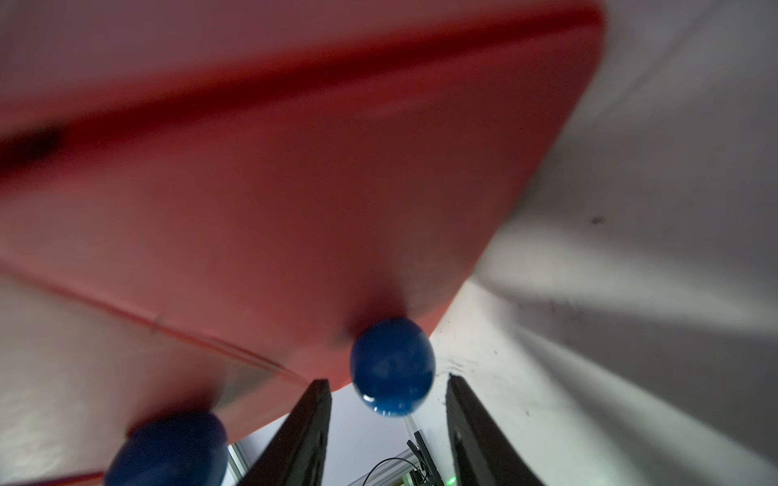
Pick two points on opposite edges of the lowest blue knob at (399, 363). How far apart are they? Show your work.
True size ≈ 2.9 cm
Edge pixels: (350, 363), (435, 363)
Size in pixels = 435 − 350 = 85 px
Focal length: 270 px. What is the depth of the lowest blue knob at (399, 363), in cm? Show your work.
Depth = focal length × true size / size in pixels = 270 × 2.9 / 85 = 9.2 cm
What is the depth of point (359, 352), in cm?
9.1
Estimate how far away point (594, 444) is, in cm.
7.2
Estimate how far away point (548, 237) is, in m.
0.064
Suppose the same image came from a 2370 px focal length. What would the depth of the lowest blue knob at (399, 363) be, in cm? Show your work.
Depth = focal length × true size / size in pixels = 2370 × 2.9 / 85 = 80.9 cm
